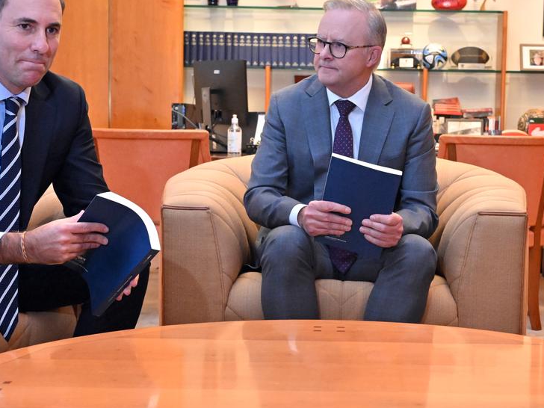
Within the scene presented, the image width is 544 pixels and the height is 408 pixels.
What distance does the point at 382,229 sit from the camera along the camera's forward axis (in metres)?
2.35

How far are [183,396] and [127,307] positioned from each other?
809mm

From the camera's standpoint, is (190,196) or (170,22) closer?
(190,196)

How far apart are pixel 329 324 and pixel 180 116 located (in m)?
3.48

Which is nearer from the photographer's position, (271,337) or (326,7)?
(271,337)

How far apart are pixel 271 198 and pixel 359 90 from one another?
46 cm

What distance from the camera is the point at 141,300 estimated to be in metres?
2.34

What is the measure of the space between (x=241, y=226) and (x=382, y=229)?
1.83ft

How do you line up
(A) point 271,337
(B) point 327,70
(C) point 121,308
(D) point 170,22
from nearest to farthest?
(A) point 271,337 → (C) point 121,308 → (B) point 327,70 → (D) point 170,22

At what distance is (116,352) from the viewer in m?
1.75

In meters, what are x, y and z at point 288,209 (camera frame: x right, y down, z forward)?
(0.05, 0.02, 2.54)

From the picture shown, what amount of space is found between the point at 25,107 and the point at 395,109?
1099mm

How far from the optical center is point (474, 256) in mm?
2494

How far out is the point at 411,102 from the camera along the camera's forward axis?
2711 millimetres

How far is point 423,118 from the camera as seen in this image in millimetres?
2688

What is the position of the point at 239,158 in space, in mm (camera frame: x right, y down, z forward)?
(-118, -166, 3174)

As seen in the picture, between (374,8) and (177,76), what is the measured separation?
11.4 feet

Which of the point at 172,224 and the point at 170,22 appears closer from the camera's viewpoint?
the point at 172,224

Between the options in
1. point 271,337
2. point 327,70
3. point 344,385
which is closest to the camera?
point 344,385

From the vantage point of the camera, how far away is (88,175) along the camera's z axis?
2453 millimetres

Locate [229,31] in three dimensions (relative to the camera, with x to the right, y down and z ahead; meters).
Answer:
(-0.31, -1.25, 6.29)

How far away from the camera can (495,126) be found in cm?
585

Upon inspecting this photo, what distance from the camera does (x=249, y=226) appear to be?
2.87m
